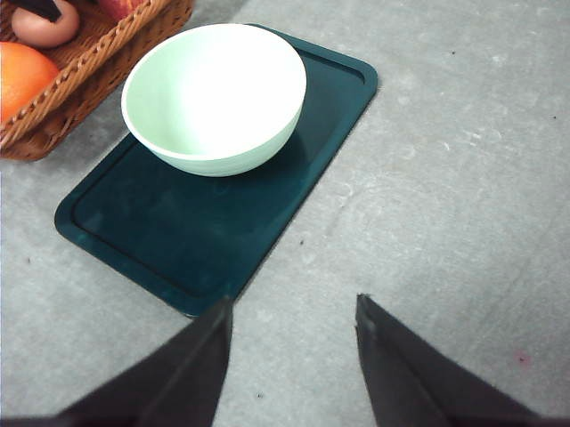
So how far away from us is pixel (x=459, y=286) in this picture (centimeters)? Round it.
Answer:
28cm
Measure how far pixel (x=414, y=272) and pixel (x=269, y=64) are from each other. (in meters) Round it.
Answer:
0.19m
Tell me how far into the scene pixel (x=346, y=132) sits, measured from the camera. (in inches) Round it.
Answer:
13in
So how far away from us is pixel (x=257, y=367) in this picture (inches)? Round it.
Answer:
10in
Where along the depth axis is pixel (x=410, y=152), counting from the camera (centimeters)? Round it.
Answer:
33cm
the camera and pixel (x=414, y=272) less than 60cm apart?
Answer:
yes
